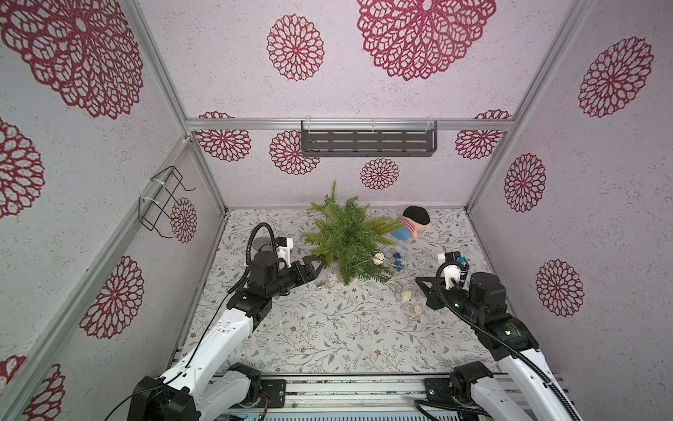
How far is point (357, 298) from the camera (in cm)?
95.1
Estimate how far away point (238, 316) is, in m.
0.548
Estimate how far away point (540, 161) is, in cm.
86.2
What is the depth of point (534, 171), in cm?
89.2
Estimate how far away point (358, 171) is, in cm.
113.9
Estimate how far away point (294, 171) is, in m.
1.129
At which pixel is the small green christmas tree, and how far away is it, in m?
(348, 237), 0.769 m
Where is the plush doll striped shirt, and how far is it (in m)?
(415, 219), 1.091 m
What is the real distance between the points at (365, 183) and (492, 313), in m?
0.784
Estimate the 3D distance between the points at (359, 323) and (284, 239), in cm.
39.9
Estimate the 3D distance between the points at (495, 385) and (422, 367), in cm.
22.0
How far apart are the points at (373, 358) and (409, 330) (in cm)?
15.8
